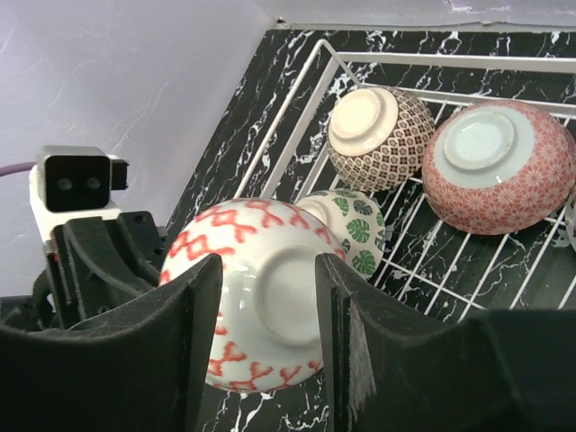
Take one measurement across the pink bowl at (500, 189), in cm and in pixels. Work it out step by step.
Physical size ≈ 10.5 cm
Edge pixels: (499, 101), (499, 234)
Size in the image = 234 − 101 = 133 px
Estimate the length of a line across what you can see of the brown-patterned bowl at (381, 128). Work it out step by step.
Physical size ≈ 10.0 cm
Edge pixels: (381, 86), (381, 190)
Size in the image = 190 − 86 = 104 px
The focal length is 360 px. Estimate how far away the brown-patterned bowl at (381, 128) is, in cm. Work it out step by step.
Distance from the camera = focal length × physical size ÷ size in the image = 360 × 10.0 ÷ 104 = 34.6 cm
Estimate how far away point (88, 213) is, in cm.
25.4
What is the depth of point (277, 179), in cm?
52.4
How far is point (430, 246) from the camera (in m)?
0.364
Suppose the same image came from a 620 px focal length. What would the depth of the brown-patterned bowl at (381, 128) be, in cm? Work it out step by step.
Distance from the camera = focal length × physical size ÷ size in the image = 620 × 10.0 ÷ 104 = 59.6 cm
